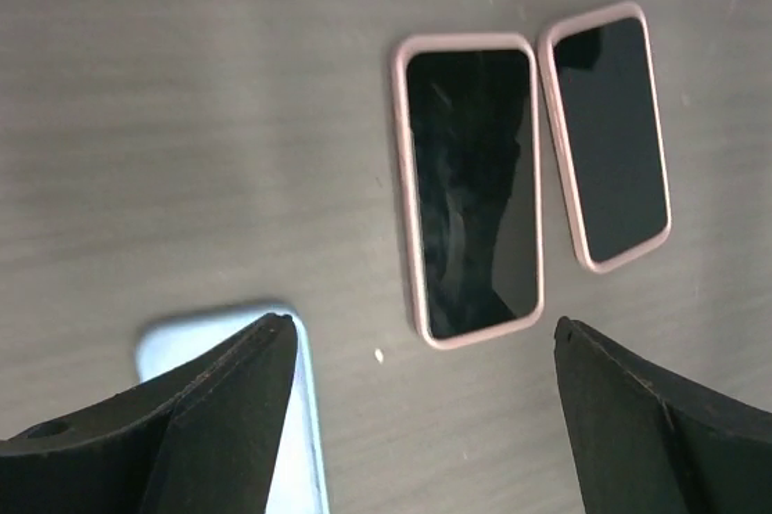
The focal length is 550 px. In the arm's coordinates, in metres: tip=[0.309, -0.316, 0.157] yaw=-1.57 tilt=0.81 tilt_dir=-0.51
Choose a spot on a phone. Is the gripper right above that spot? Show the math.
Phone: at (465, 87)
Spot straight below the gripper: (300, 251)
Gap right in the picture ≈ 0.086 m
Gap up in the picture ≈ 0.082 m
Picture right, in the arm's axes = (cos(yaw), sin(yaw)) = (cos(-1.57), sin(-1.57)) = (0.001, -1.000)
Picture up, in the arm's axes = (-sin(yaw), cos(yaw)) = (1.000, 0.001)
Move = gap right × picture right + gap up × picture up = 0.086 × (0.001, -1.000) + 0.082 × (1.000, 0.001) = (0.082, -0.086) m
New position = tip + move = (0.309, -0.316) + (0.082, -0.086) = (0.391, -0.402) m
Distance to move = √(0.082² + (-0.086)²) = 0.119 m
Lined up (within 0.02 m)? 0.119 ≥ 0.02, so no
